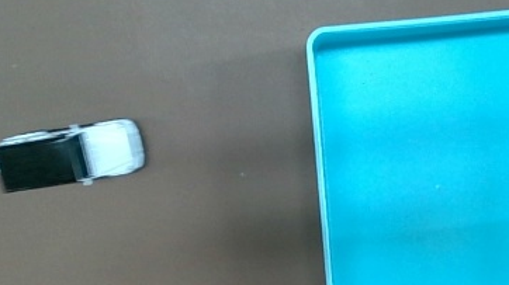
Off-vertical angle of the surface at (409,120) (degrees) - 90 deg
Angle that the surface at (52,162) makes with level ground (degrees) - 4 deg
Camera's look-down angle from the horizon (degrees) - 80 deg
